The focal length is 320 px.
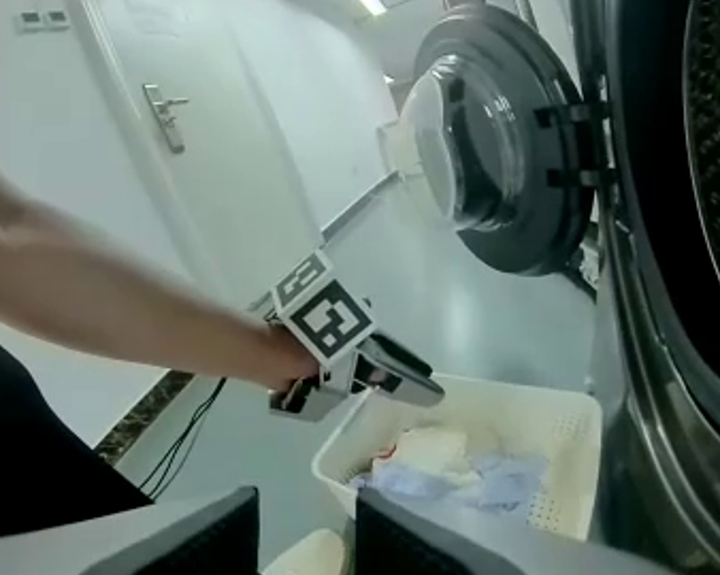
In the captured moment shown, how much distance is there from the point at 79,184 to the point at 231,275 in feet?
2.420

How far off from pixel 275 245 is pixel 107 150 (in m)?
0.975

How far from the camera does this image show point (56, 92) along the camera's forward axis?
29.97 inches

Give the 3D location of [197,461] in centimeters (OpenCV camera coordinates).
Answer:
(-42.3, 45.1, 69.5)

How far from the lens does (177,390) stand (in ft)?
3.375

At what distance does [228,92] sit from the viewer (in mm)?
1605

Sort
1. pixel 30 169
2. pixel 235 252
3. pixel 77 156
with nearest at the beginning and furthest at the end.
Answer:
pixel 30 169
pixel 77 156
pixel 235 252

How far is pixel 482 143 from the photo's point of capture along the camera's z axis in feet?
1.546

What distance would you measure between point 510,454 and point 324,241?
1.981 metres

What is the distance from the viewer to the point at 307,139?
2348mm

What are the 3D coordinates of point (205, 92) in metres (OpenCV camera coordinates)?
(-0.744, -1.023, 1.435)

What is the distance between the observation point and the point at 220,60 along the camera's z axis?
1.575 metres

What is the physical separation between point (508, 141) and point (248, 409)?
34.38 inches

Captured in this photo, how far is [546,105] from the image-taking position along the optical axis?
1.220 feet

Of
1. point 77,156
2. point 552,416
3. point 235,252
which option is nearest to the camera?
point 552,416

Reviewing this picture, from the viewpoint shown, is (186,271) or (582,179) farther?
(186,271)

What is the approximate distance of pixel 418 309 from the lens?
3.642 feet

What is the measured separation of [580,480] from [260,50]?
2682 mm

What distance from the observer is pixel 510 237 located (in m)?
0.565

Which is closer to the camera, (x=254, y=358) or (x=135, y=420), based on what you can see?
(x=254, y=358)

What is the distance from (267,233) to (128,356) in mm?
1549

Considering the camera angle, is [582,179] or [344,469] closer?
[582,179]

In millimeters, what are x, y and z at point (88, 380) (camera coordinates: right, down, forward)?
(-831, 262, 751)
